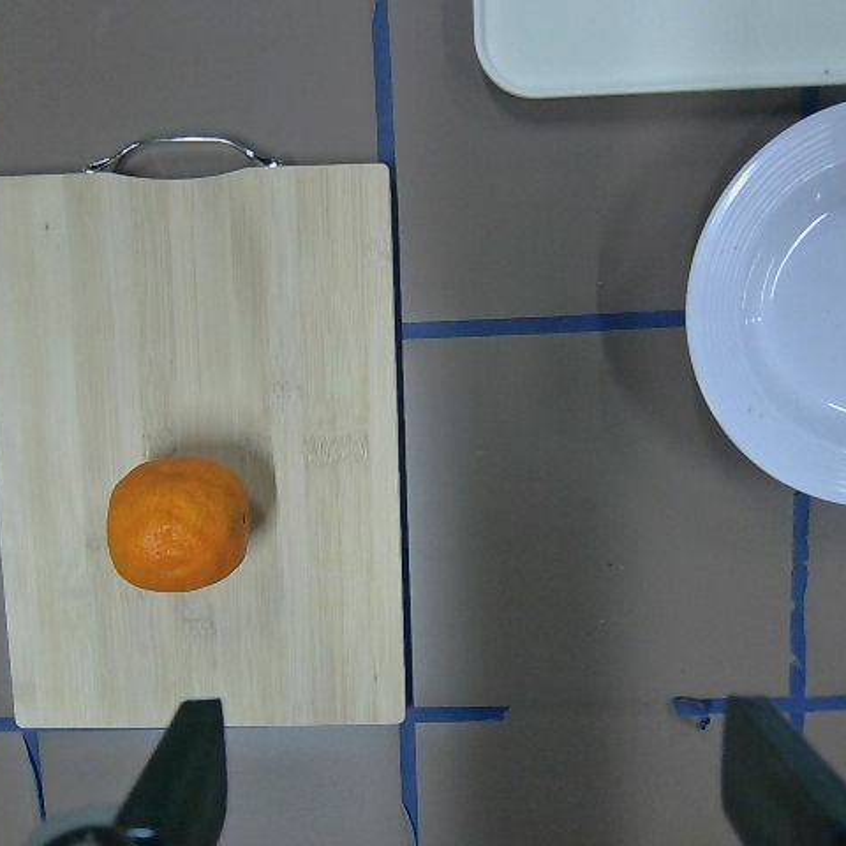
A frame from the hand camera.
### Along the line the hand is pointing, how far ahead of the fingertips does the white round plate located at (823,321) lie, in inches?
12.5 inches.

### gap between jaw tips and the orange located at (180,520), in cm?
29.5 centimeters.

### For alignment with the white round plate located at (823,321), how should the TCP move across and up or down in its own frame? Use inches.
9.0 inches right / 3.3 inches up.

